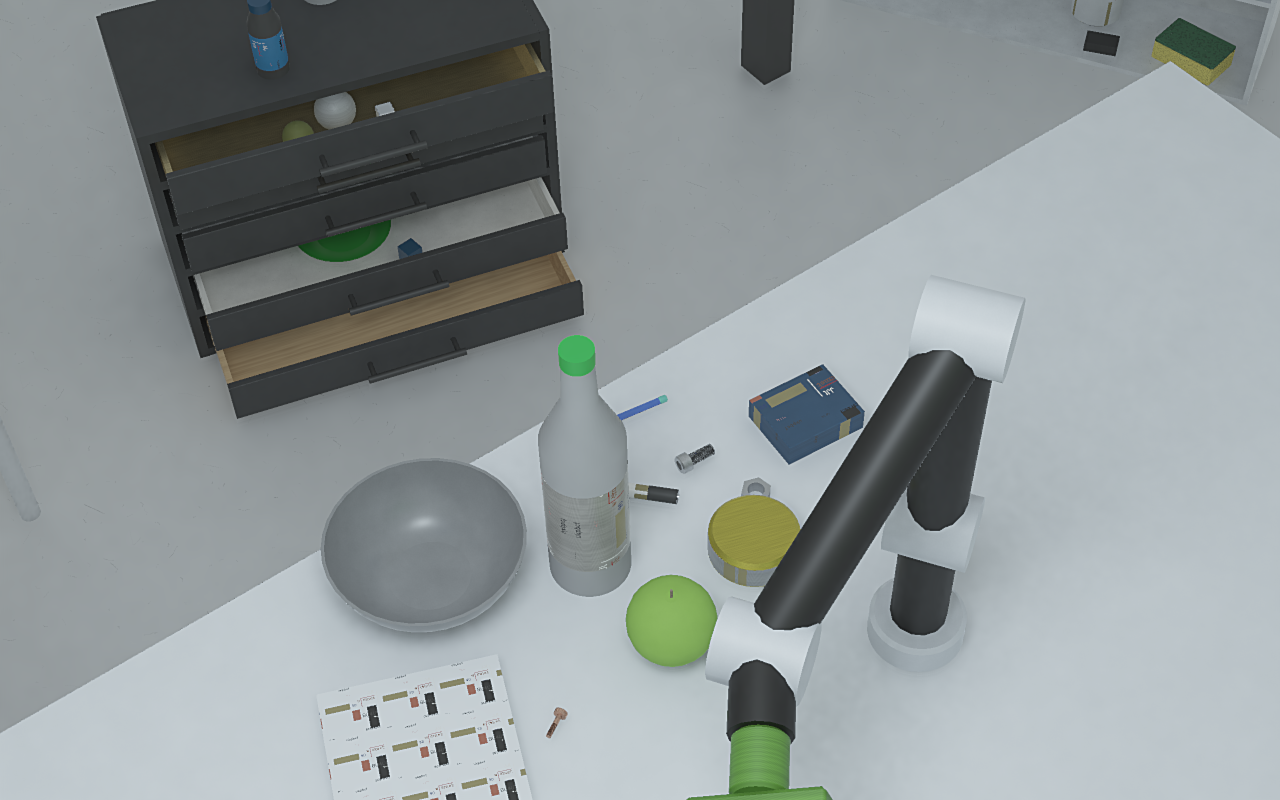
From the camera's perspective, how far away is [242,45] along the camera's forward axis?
266.6 centimetres

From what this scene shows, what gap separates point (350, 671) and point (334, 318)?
1.25 m

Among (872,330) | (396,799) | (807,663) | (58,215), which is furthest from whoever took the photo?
(58,215)

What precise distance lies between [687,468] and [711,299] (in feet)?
3.65

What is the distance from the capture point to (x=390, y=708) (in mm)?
1689

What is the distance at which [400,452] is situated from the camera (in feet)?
9.09

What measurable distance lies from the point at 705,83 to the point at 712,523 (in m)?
1.60

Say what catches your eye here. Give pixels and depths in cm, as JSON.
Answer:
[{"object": "battery", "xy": [653, 493], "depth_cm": 183.8}, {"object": "bolt", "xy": [693, 458], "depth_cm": 186.3}]

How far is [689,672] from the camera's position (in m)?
1.73

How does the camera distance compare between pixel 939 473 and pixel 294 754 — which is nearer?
pixel 939 473

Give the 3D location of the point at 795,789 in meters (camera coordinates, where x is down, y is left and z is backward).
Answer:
(0.276, -0.110, -1.380)

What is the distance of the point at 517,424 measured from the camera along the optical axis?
279.8 centimetres

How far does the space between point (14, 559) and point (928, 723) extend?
4.835ft

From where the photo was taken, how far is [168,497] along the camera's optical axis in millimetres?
2726

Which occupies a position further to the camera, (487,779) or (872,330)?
(872,330)

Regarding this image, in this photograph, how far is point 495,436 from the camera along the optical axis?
278.5 cm

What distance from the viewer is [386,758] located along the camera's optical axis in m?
1.66

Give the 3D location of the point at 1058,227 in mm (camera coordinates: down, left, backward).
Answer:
(-183, -444, -2069)
